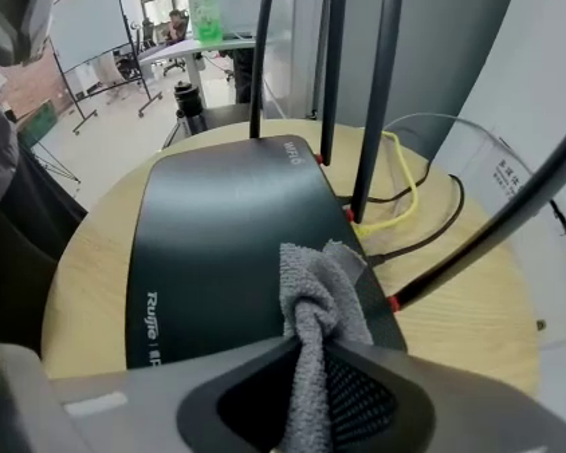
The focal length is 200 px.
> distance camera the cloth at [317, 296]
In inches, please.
4.3 in
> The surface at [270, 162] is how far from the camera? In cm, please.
20.0 cm
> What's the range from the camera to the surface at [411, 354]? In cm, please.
13.1 cm
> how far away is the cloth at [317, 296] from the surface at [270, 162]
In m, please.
0.142 m
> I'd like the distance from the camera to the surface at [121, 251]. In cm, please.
19.7 cm
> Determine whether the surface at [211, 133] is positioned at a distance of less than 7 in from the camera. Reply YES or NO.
NO
